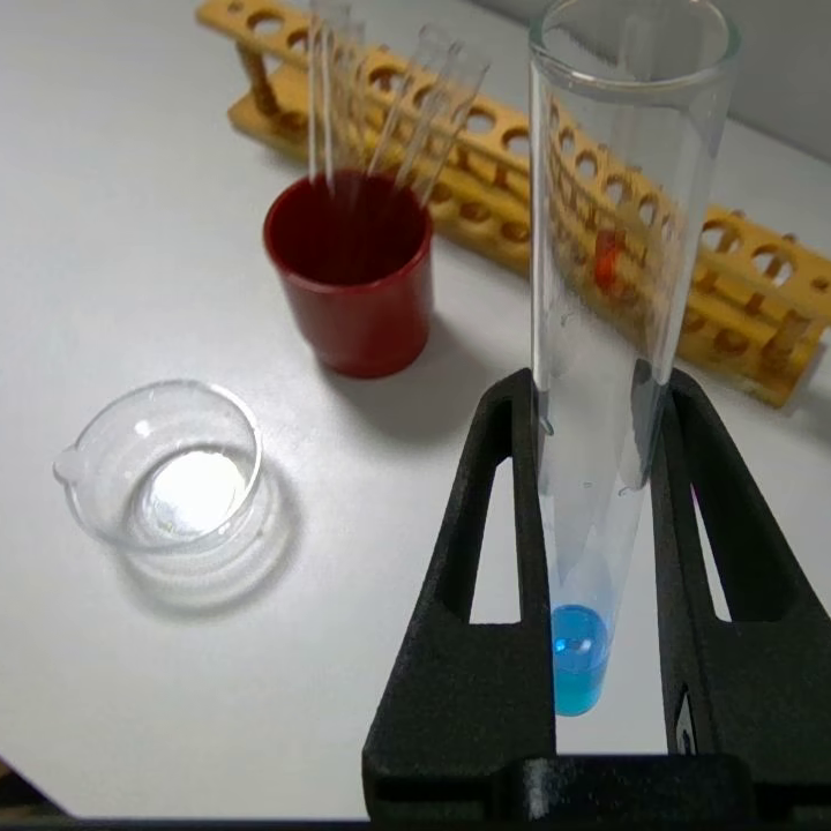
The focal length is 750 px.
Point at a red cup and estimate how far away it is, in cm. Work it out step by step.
Location: (345, 238)
Edges: (346, 171), (350, 375)
Span in the image = √((350 − 346)² + (375 − 171)²) = 204 px
True span ≈ 10.6 cm
Distance from the camera = focal length × true span / span in the image = 750 × 10.6 / 204 = 39.0 cm
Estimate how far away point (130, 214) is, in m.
0.472
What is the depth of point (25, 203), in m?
0.471
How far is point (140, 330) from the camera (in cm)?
43.2
